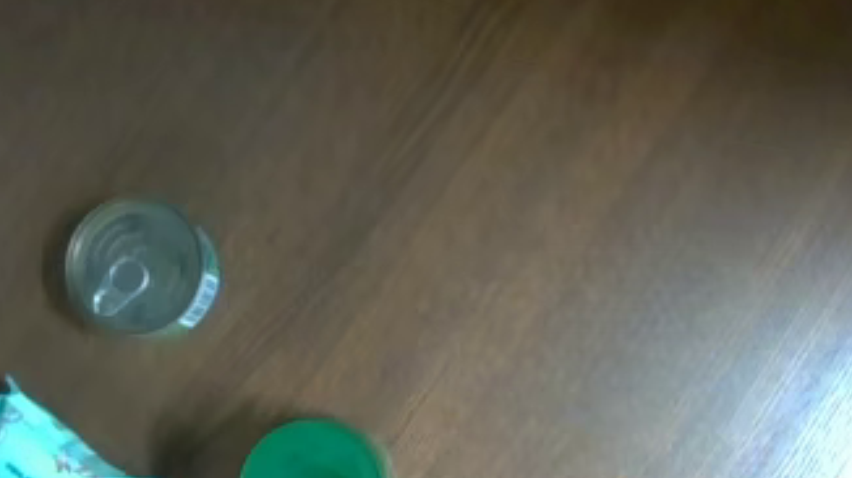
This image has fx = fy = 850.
1. Give me the width of the tin can near (x=142, y=265), please.
approx. 80 mm
2. Let me know the depth of the tin can near (x=142, y=265).
approx. 447 mm
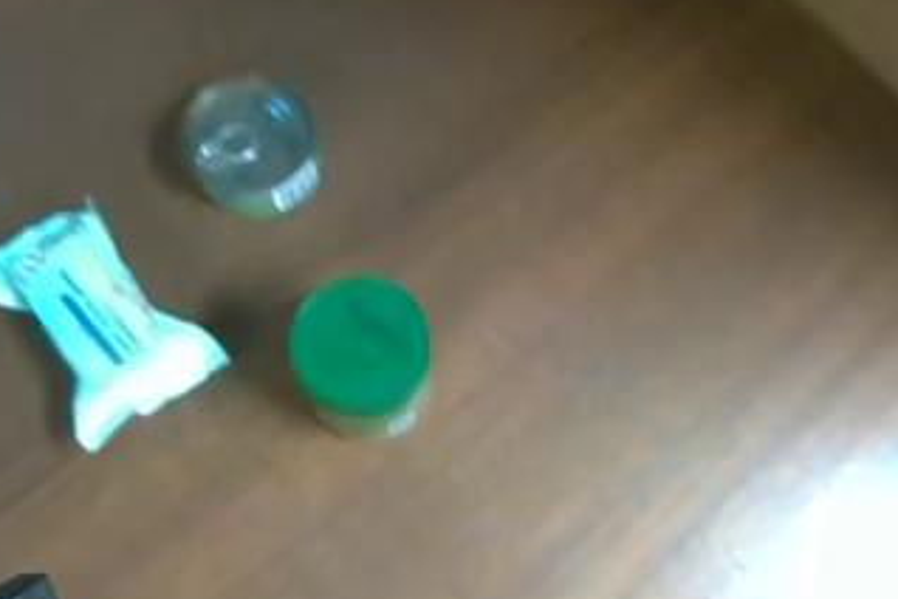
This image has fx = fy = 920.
3. Let me know the depth of the tin can near (x=249, y=137).
approx. 518 mm
